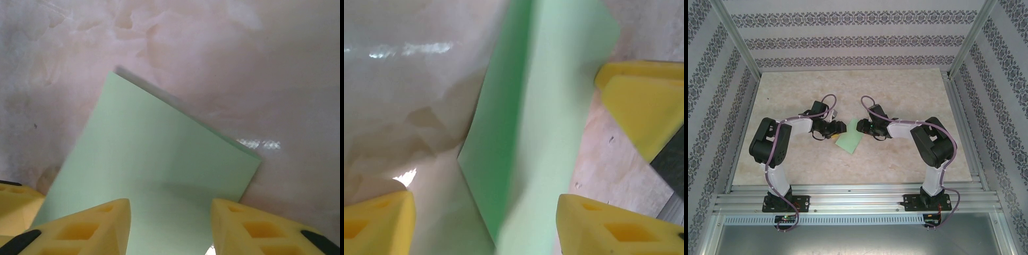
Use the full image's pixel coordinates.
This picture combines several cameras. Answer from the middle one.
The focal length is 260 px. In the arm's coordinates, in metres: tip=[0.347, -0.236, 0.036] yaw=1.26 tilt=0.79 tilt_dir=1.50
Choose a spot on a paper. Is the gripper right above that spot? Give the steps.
Paper: pixel (541, 115)
Going straight down, the gripper lands at: (452, 182)
Gap right in the picture: about 0.056 m
Gap up in the picture: about 0.019 m
Picture right, in the arm's axes = (cos(yaw), sin(yaw)) = (cos(1.26), sin(1.26)) = (0.306, 0.952)
Picture up, in the arm's axes = (-sin(yaw), cos(yaw)) = (-0.952, 0.306)
Move = gap right * picture right + gap up * picture up = 0.056 * (0.306, 0.952) + 0.019 * (-0.952, 0.306) = (-0.001, 0.059) m
Target = tip + move = (0.347, -0.236) + (-0.001, 0.059) = (0.346, -0.177) m
Length of the move = sqrt((-0.001)^2 + 0.059^2) = 0.059 m
Lined up (within 0.02 m)? 0.059 >= 0.02, so no
